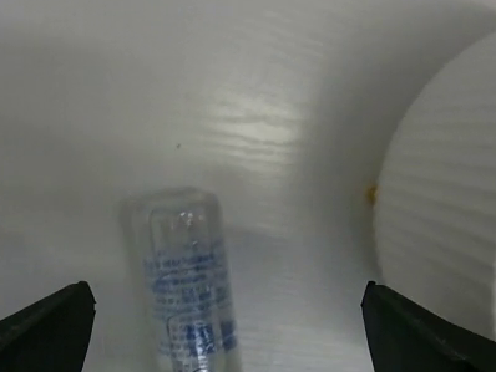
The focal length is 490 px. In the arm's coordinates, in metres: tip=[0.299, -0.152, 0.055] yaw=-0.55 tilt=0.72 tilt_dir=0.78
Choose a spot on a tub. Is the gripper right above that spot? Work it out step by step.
Tub: at (467, 172)
Spot straight below the gripper: (209, 267)
Offset right in the picture ≈ 0.061 m
Offset up in the picture ≈ 0.038 m
Picture right, in the arm's axes = (cos(yaw), sin(yaw)) = (cos(-0.55), sin(-0.55)) = (0.853, -0.523)
Picture up, in the arm's axes = (-sin(yaw), cos(yaw)) = (0.523, 0.853)
Move = offset right * picture right + offset up * picture up = 0.061 * (0.853, -0.523) + 0.038 * (0.523, 0.853) = (0.072, 0.001) m
Target = tip + move = (0.299, -0.152) + (0.072, 0.001) = (0.371, -0.151) m
Length of the move = sqrt(0.072^2 + 0.001^2) = 0.072 m
Lined up (within 0.02 m)? 0.072 >= 0.02, so no
